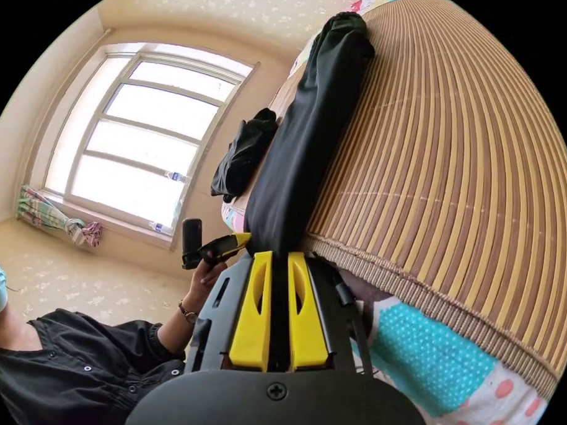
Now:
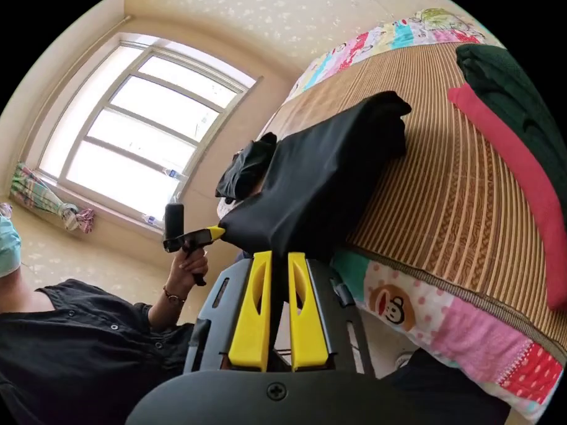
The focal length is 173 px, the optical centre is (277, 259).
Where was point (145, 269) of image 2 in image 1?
[156, 278]
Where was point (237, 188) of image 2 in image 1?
[229, 179]
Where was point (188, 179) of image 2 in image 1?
[192, 180]
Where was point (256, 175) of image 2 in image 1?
[250, 161]
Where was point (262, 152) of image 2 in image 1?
[256, 131]
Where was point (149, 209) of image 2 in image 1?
[156, 216]
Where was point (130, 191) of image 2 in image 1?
[135, 200]
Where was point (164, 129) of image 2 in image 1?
[162, 132]
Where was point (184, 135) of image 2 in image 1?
[184, 135]
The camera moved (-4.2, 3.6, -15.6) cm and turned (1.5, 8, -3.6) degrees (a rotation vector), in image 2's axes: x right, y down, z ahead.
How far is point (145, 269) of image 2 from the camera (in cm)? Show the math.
Match in image 1: (156, 278)
Lens distortion: too large to triangulate
Depth by eye: about 121.7 cm
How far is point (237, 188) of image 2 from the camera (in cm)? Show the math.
Match in image 1: (229, 179)
Lens distortion: too large to triangulate
Depth by eye: about 61.4 cm
